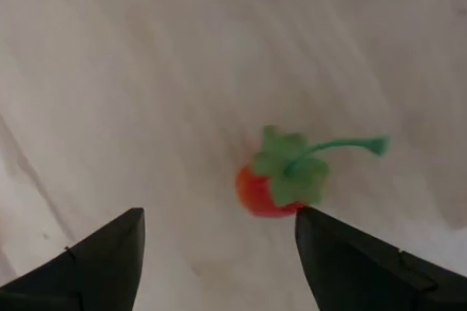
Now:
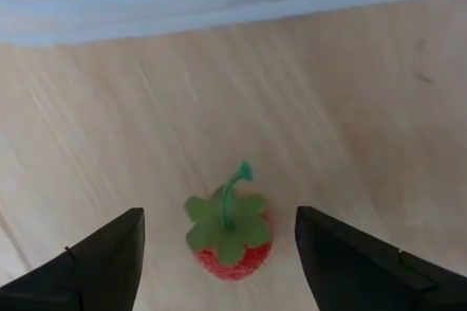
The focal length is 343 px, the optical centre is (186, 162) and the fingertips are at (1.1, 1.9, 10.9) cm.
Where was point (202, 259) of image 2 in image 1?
[245, 202]
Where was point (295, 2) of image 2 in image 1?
out of view
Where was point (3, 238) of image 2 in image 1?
[38, 197]
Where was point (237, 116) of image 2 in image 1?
[275, 64]
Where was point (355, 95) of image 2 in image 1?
[392, 37]
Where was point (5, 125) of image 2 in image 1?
[39, 83]
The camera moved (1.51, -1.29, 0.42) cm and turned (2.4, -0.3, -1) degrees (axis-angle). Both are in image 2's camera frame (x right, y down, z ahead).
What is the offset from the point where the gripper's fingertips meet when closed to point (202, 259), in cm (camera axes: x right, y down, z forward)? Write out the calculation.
In image 1: (245, 202)
Lens distortion: small
With the camera's turn undone = (245, 202) rotated by (-2.4, 0.3, 1) degrees = (246, 218)
Parallax in x = 246 - 202 = 44 px
Pixels from centre = 246 - 186 = 60 px
Depth = (focal length * move right - pixels from centre * move ahead) / parallax = (343 * 1.51 - 60 * 0.42) / 44 = (517.93 - 25.2) / 44 = 492.73 / 44 = 11.2 cm
Right of the camera = (x - centre x) * depth / focal length = (202 - 186) * 11.2 / 343 = 0.5 cm
Down from the camera = (y - centre y) * depth / focal length = (259 - 162) * 11.2 / 343 = 3.2 cm
Offset = (right, down, depth) - fingertips = (0.5, 3.2, 11.2) - (1.1, 1.9, 10.9) = (-0.6, 1.3, 0.3) cm
If I closed now, would that point be between the fingertips? maybe
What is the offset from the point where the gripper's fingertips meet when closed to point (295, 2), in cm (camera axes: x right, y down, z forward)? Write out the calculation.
In image 1: out of view, so can't triangulate
Depth by eye ≈ 9.9 cm
Right of the camera = (x - centre x) * depth / focal length = (295 - 186) * 9.9 / 343 = 3.1 cm
Down from the camera = (y - centre y) * depth / focal length = (2 - 162) * 9.9 / 343 = -4.6 cm
Offset = (right, down, depth) - fingertips = (3.1, -4.6, 9.9) - (1.1, 1.9, 10.9) = (2.0, -6.5, -1.0) cm
If I closed now, would that point be between the fingertips? no
